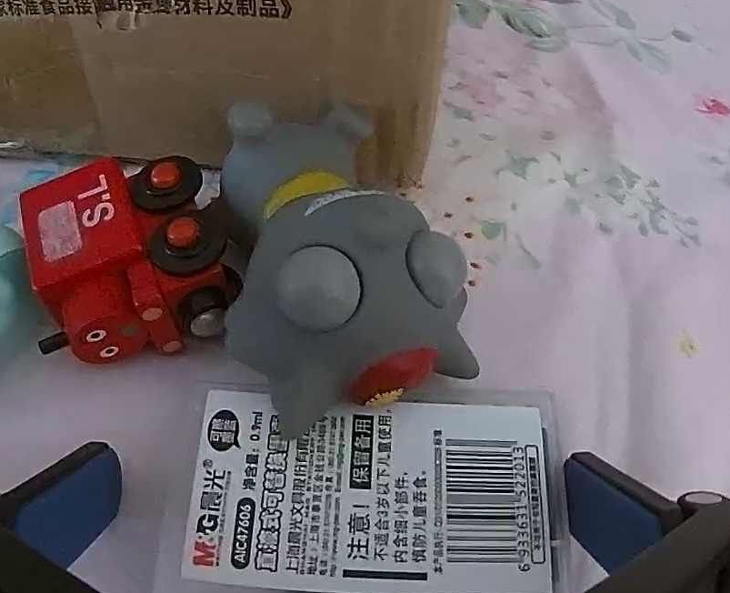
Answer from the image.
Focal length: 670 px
The camera's distance to the point at (52, 192) comes out to 0.162 m.
Weighing the flat refill pack near (375, 497) against the point at (700, 301) for camera distance, the nearer is the flat refill pack near (375, 497).
Relative to the camera, the point at (136, 65) sits at a depth of 0.168 m.
